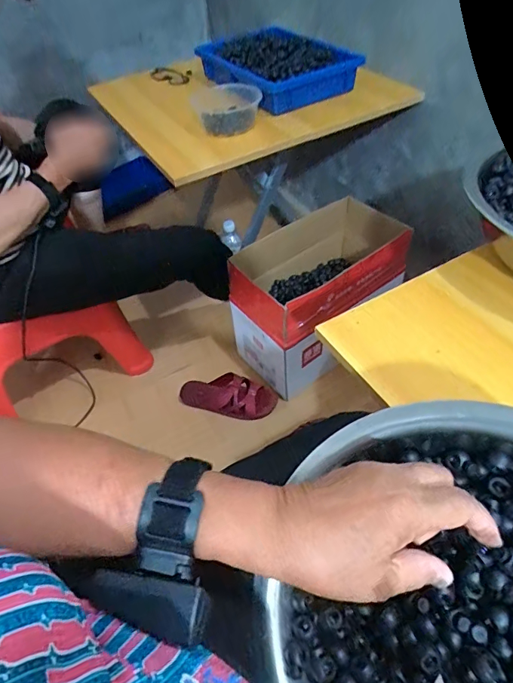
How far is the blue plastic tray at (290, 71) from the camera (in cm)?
101.7
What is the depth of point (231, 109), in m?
0.882
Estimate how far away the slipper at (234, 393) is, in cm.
102.4
